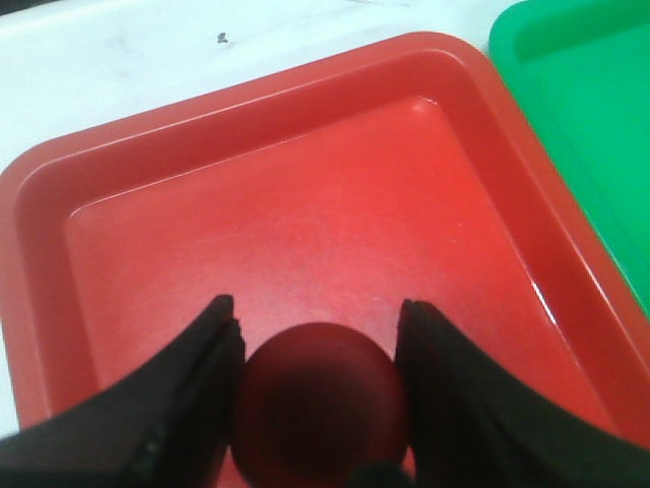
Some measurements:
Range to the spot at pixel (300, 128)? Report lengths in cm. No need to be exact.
Its depth is about 28 cm.

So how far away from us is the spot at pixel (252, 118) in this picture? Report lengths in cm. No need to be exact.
That's 26 cm.

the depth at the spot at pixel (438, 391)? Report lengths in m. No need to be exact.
That's 0.09 m.

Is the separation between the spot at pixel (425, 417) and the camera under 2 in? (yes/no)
No

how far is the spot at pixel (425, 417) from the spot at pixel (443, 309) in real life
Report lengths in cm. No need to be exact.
Close to 15 cm.

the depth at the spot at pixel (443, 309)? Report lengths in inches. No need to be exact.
It's roughly 10 in from the lens.

